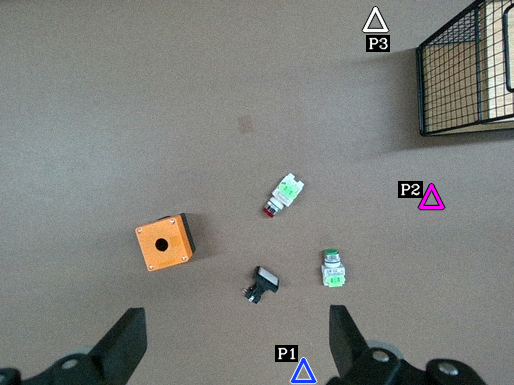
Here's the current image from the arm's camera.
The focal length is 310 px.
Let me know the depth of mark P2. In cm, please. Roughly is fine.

57 centimeters

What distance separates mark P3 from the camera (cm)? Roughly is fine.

54 centimeters

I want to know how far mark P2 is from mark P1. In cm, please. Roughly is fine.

41 centimeters

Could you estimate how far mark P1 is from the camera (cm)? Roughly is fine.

60 centimeters

